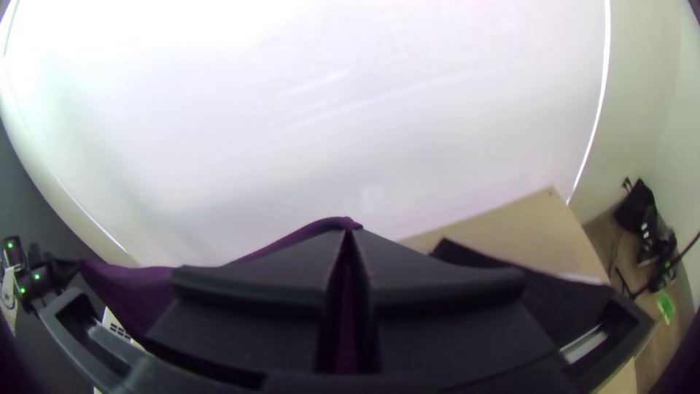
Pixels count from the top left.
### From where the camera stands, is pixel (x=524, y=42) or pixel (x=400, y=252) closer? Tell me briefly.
Pixel (x=400, y=252), I think.

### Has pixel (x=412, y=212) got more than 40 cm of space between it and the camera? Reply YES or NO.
YES

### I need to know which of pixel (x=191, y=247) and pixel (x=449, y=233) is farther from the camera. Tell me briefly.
Pixel (x=191, y=247), it's more distant.

